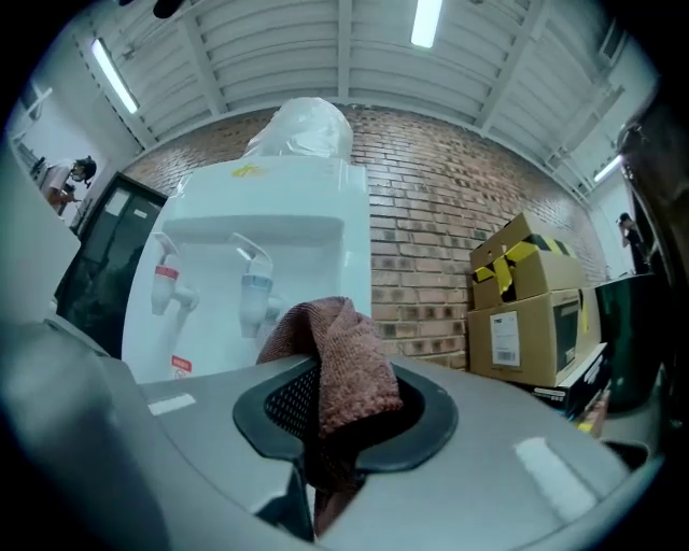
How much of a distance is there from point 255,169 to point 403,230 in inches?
23.01

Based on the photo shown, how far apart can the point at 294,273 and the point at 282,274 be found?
0.013 metres

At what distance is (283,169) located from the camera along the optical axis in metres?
0.172

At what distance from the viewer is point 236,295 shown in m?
0.153

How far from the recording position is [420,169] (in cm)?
78.4

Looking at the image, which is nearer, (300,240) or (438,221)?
(300,240)

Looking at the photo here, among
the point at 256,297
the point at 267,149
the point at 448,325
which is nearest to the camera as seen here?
the point at 256,297

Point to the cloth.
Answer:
[339,361]

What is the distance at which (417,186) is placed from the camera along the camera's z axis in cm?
73.2

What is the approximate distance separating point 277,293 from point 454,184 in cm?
105.0

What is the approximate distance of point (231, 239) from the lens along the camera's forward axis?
0.565 ft

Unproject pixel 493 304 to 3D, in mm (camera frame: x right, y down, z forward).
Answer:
(462, 104, 408)

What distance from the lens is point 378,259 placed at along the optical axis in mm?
594

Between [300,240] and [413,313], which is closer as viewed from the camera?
[300,240]

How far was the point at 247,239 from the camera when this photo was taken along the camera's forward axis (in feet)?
0.566

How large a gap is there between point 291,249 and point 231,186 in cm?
10.9

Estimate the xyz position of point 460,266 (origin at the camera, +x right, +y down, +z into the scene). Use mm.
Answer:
(471, -20, 601)

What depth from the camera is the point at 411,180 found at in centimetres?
74.6
